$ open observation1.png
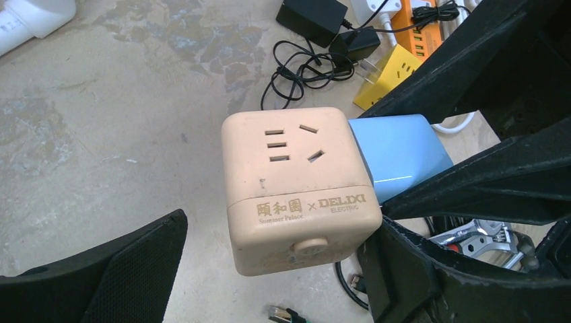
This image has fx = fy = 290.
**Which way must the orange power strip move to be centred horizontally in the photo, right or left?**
left

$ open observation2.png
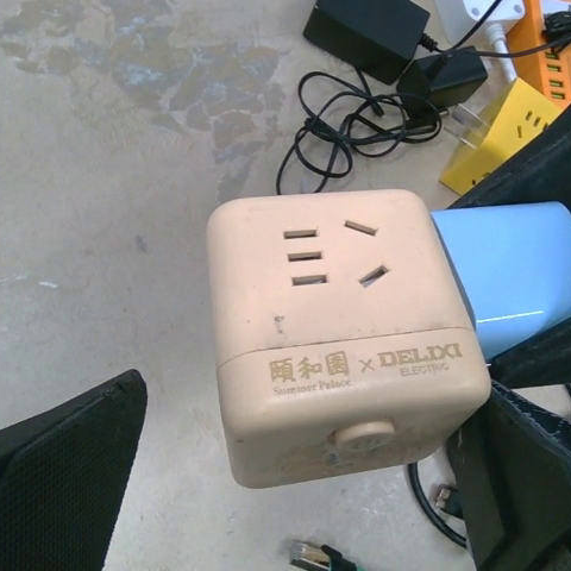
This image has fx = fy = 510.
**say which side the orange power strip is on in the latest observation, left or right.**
right

